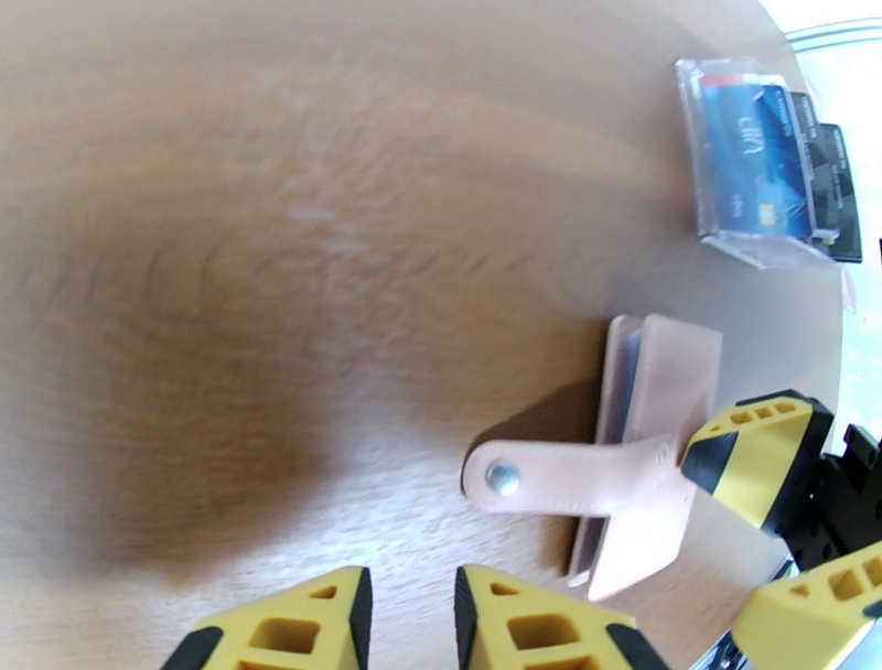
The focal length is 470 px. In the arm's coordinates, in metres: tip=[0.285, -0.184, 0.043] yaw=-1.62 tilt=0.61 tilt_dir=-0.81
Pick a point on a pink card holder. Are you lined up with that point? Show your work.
Pink card holder: at (623, 483)
Spot straight below the gripper: (374, 517)
Offset right in the picture ≈ 0.078 m
Offset up in the picture ≈ 0.002 m
Picture right, in the arm's axes = (cos(yaw), sin(yaw)) = (cos(-1.62), sin(-1.62)) = (-0.049, -0.999)
Picture up, in the arm's axes = (-sin(yaw), cos(yaw)) = (0.999, -0.049)
Move = offset right × picture right + offset up × picture up = 0.078 × (-0.049, -0.999) + 0.002 × (0.999, -0.049) = (-0.002, -0.078) m
New position = tip + move = (0.285, -0.184) + (-0.002, -0.078) = (0.283, -0.262) m
Length of the move = √((-0.002)² + (-0.078)²) = 0.078 m
Lined up (within 0.02 m)? 0.078 ≥ 0.02, so no
